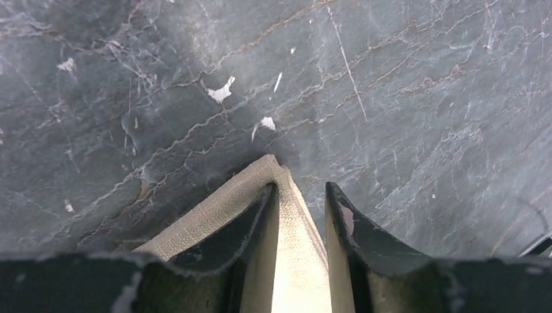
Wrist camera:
Query: How far away from the viewer does the spot at [224, 200] sit? [mm]
Result: ~145 millimeters
Query: How far into the scene is the spot at [65, 92], counting from the camera? [mm]
Result: ~102 millimeters
Query: For this photo, is the spot at [193, 116] or the spot at [432, 108] closer to the camera?
Result: the spot at [193, 116]
Query: How far off is the spot at [523, 47] from whoever took this picture? [mm]
Result: ~204 millimeters
Query: Camera distance of the spot at [272, 187]? [mm]
Result: ~139 millimeters
Query: camera to the spot at [457, 77] distance pls
[mm]
Result: ~186 millimeters
Query: Please determine how far apart the spot at [272, 187] and the spot at [432, 108] are. [mm]
Result: ~111 millimeters
